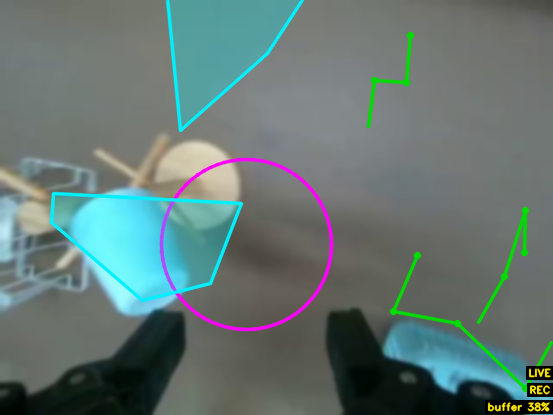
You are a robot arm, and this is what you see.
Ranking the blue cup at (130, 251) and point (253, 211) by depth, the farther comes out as point (253, 211).
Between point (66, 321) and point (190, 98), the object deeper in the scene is point (66, 321).
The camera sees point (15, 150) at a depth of 0.608 m.
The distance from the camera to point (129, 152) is 0.585 m.
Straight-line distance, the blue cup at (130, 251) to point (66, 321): 0.523 m.
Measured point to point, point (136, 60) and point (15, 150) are 0.287 m apart.
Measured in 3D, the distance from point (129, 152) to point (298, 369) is 0.494 m.
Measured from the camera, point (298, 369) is 0.610 m away.
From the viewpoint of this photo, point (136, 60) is 0.559 m away.
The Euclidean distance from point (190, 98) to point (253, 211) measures 0.217 m.
